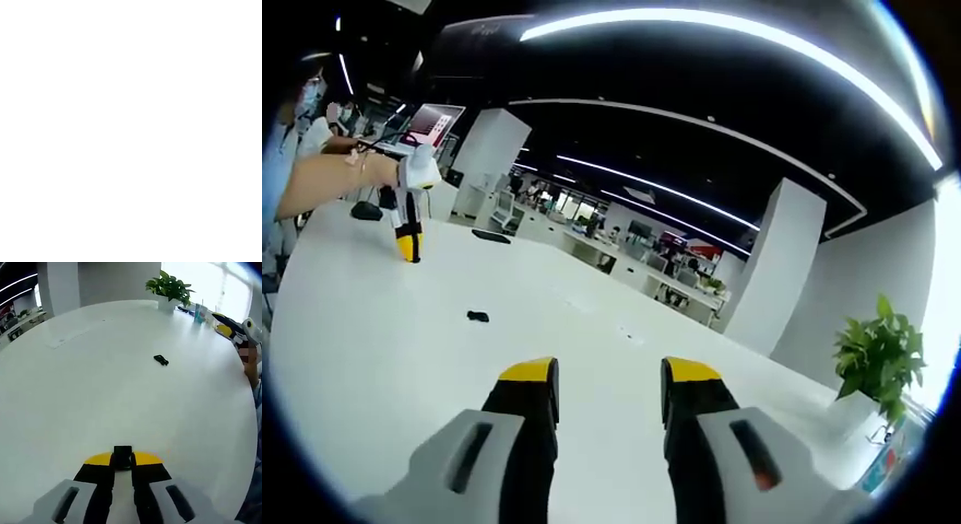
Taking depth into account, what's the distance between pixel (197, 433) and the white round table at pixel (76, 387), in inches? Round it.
8
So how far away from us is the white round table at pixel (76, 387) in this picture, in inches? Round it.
7
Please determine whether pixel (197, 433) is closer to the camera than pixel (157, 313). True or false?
True.
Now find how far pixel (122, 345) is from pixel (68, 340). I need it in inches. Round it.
7
